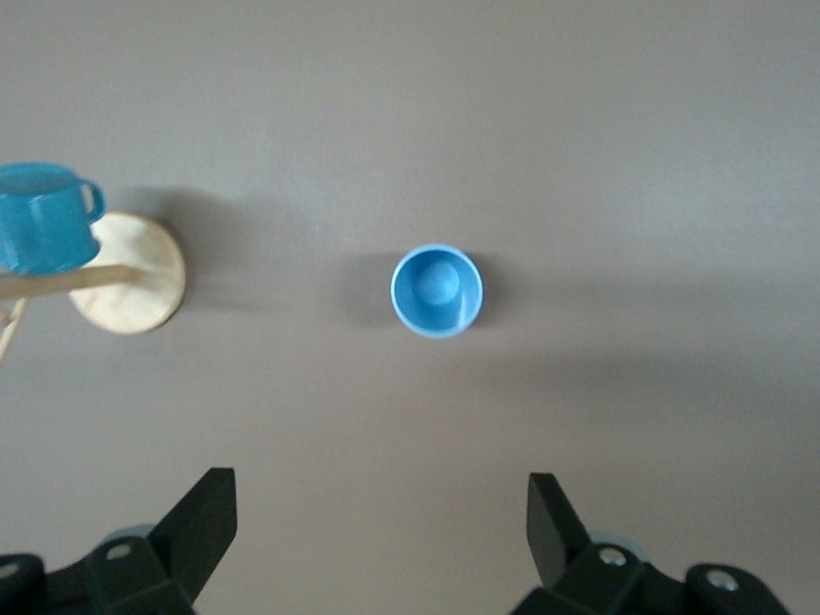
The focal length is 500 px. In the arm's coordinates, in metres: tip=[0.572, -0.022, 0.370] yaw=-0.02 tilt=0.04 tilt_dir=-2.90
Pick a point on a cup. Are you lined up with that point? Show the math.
Cup: pixel (46, 214)
Where the gripper would land: (419, 335)
Error right in the image ≈ -0.287 m
Error up in the image ≈ 0.121 m
Image right, in the arm's axes = (cos(yaw), sin(yaw)) = (cos(-0.02), sin(-0.02)) = (1.000, -0.020)
Image up, in the arm's axes = (-sin(yaw), cos(yaw)) = (0.020, 1.000)
Move = error right × image right + error up × image up = -0.287 × (1.000, -0.020) + 0.121 × (0.020, 1.000) = (-0.285, 0.127) m
Target = tip + move = (0.572, -0.022) + (-0.285, 0.127) = (0.287, 0.105) m
Distance to move = √((-0.285)² + 0.127²) = 0.312 m
Lined up (within 0.02 m)? 0.312 ≥ 0.02, so no
